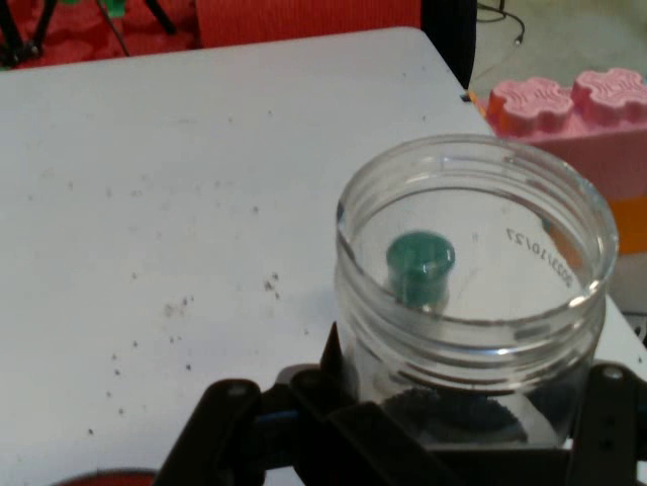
Between point (360, 104) and point (613, 359), the one that lies farther from the camera is point (360, 104).
By my estimate, point (240, 181) is 55 cm from the camera.
Point (319, 44) is at a depth of 75 cm.
Measured from the camera, point (279, 417) is 13 cm away.
From the viewpoint of this photo, point (171, 248) is 49 cm away.
Straight-line distance, point (360, 104) to point (613, 359): 36 cm.
